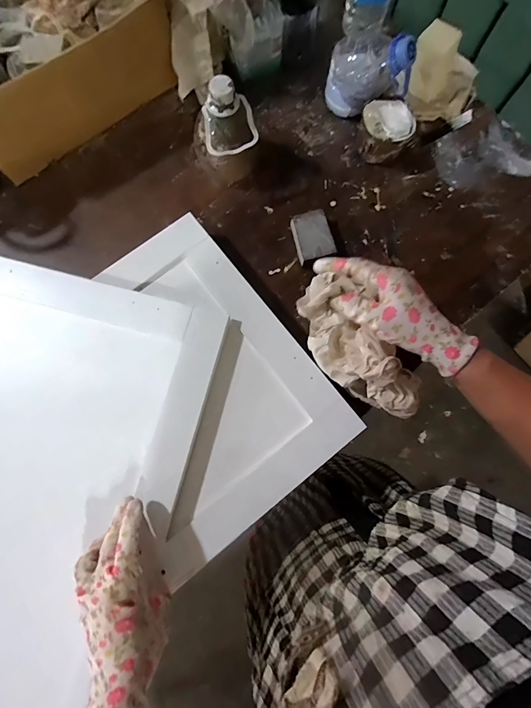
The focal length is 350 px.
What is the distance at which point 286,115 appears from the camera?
53.4 cm

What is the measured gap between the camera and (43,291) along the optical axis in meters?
0.42

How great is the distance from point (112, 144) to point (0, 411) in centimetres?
40.1

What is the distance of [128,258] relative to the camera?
44.1 centimetres

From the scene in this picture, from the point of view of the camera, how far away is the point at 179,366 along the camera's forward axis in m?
0.41

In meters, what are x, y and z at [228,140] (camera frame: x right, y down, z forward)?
(-0.047, -0.274, 0.444)

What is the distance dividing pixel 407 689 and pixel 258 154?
57.8cm

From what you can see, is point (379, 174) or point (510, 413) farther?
point (379, 174)

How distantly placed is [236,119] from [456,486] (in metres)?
0.46

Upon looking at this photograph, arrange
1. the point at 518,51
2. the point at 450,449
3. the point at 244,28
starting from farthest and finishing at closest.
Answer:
the point at 450,449
the point at 518,51
the point at 244,28

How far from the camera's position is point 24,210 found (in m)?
0.49

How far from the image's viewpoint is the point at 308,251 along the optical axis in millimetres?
469

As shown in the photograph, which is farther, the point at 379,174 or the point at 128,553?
the point at 379,174

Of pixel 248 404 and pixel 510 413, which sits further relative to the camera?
pixel 248 404

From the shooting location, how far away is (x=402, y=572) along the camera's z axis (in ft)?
0.77

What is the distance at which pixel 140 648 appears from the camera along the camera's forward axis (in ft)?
0.95

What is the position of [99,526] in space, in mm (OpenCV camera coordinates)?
(-178, 186, 374)

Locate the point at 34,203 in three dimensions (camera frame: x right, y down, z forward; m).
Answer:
(-0.328, -0.215, 0.494)

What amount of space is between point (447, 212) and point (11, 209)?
2.056ft

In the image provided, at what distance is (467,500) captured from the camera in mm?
244

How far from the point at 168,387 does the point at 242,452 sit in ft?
0.38

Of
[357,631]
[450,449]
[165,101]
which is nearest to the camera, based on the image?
[357,631]

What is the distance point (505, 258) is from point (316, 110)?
0.35m
